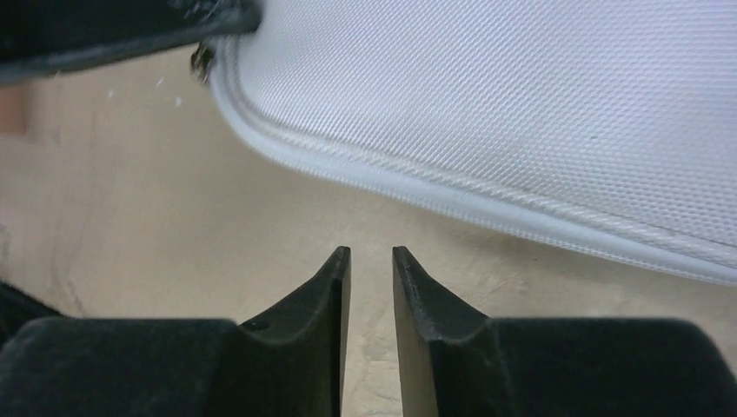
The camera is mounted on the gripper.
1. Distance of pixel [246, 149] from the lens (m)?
That's 0.249 metres.
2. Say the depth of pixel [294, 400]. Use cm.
6.2 centimetres or so.
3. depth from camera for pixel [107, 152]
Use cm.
Maybe 30.3 centimetres.
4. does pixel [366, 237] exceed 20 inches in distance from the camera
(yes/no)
No
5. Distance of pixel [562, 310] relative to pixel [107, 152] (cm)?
The distance is about 34.7 centimetres.
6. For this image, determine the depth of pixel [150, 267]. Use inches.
Somewhere near 12.2 inches.
